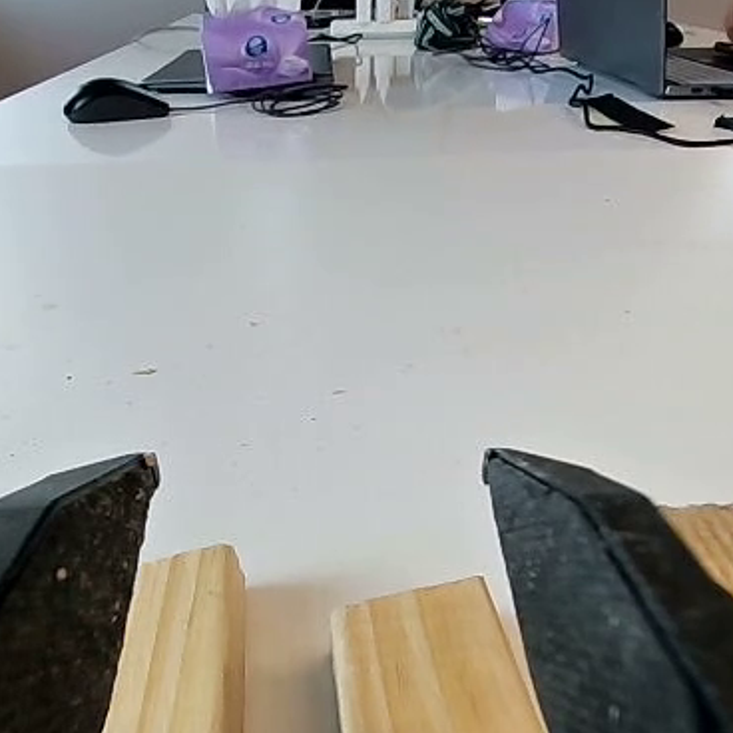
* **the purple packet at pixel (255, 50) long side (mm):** 113
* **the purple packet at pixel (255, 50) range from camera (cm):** 64.6
